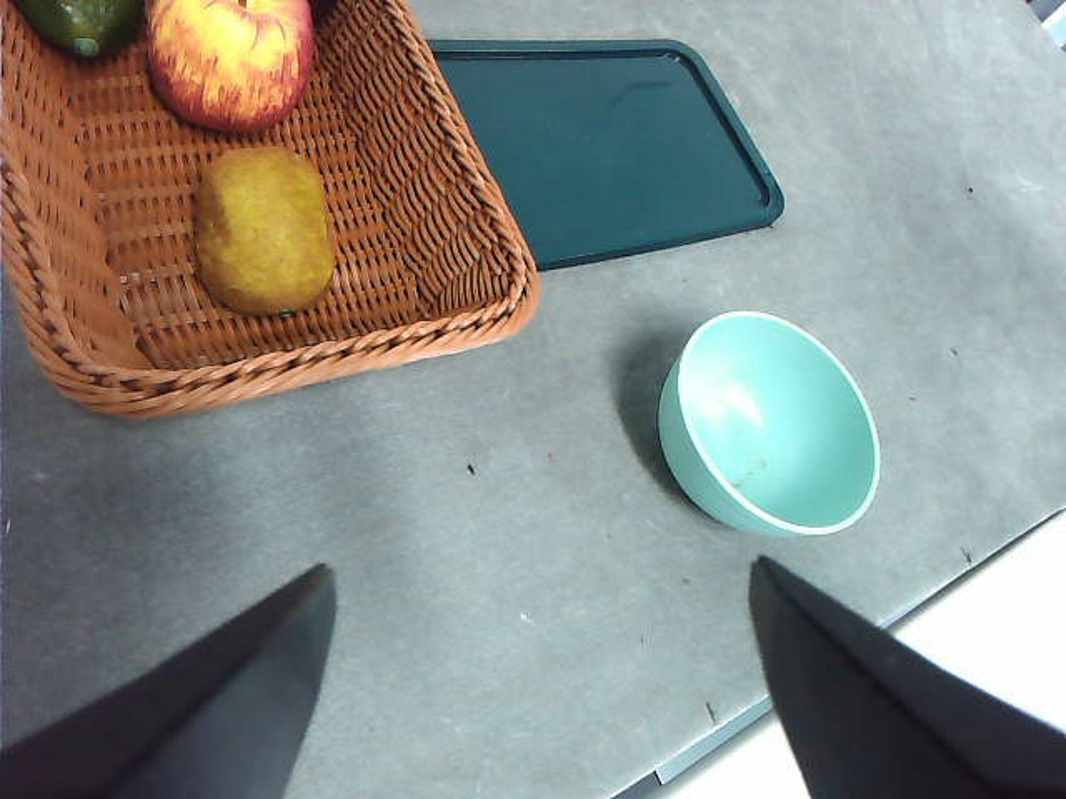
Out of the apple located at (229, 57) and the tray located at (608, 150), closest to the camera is the apple.
